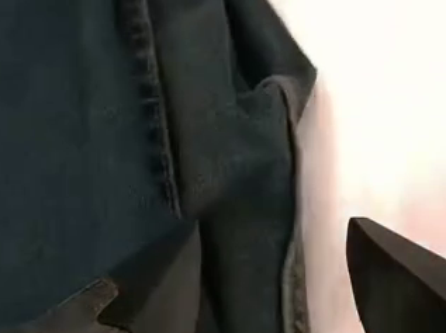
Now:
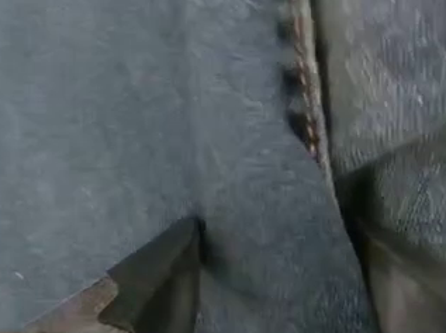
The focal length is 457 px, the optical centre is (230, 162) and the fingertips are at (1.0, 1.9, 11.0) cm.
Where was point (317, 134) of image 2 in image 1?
[172, 194]
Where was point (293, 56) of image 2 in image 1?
[157, 149]
